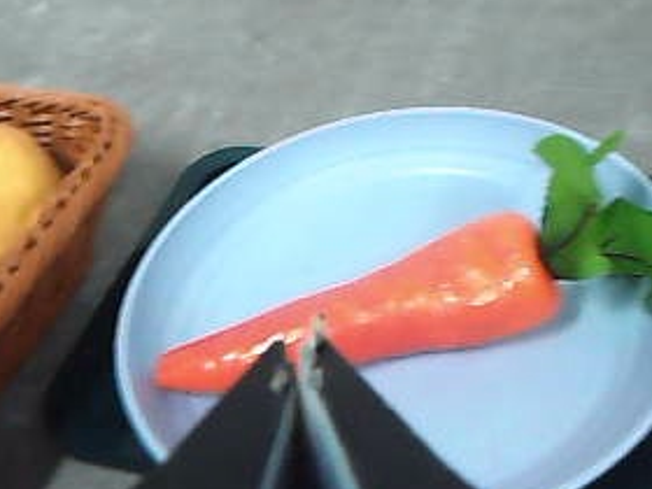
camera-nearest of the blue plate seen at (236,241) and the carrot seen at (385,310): the carrot
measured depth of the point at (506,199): 40.3 centimeters
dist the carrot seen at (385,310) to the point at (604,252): 7.6 centimeters
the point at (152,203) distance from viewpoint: 46.6 centimeters
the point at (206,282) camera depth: 40.1 centimeters
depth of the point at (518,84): 47.5 centimeters
